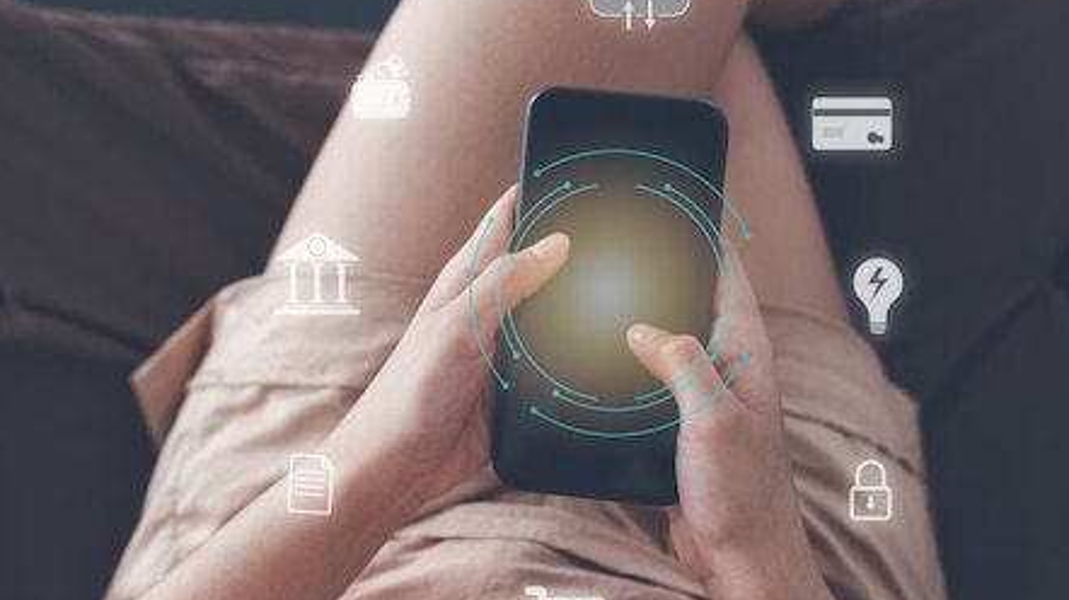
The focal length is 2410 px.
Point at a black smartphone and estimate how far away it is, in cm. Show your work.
Position in the image: (608, 291)
Opposite edges: (574, 494), (637, 97)
Size in pixels = √((637 - 574)² + (494 - 97)²) = 402 px
Real size ≈ 14.3 cm
Depth = focal length × real size / size in pixels = 2410 × 14.3 / 402 = 85.7 cm
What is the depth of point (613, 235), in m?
0.856
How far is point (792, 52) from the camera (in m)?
1.065
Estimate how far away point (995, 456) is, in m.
1.060
